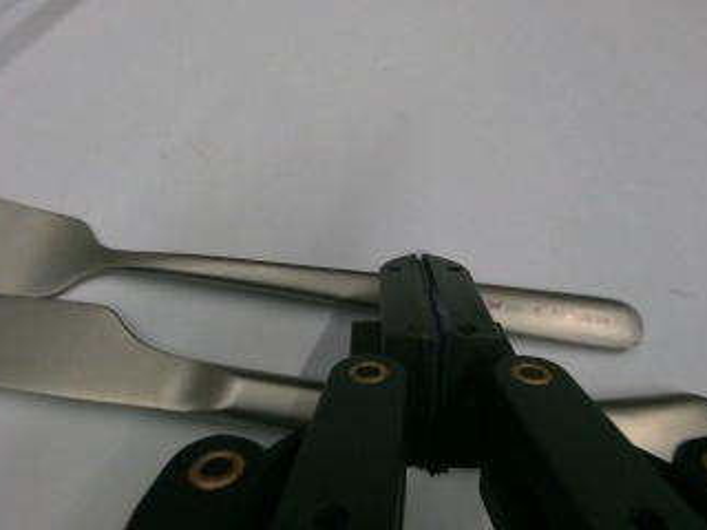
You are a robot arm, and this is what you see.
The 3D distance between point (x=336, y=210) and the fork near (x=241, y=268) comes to 1 inch.
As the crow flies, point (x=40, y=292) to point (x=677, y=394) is 6 inches.
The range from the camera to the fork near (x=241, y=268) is 5 inches.
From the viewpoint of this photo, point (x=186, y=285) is 5 inches away.
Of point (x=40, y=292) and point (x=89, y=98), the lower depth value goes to point (x=40, y=292).
